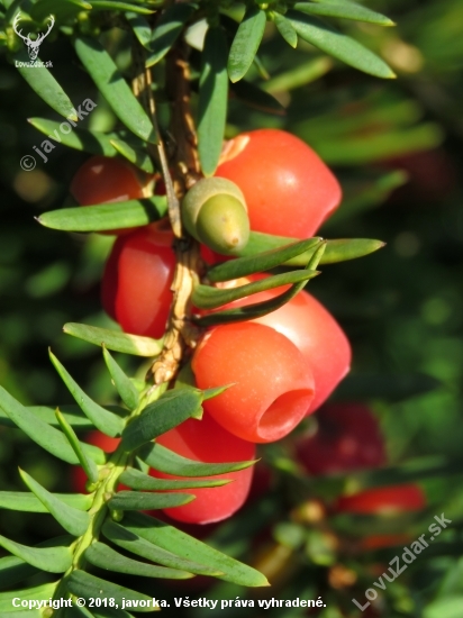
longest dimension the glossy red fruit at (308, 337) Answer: 12 mm
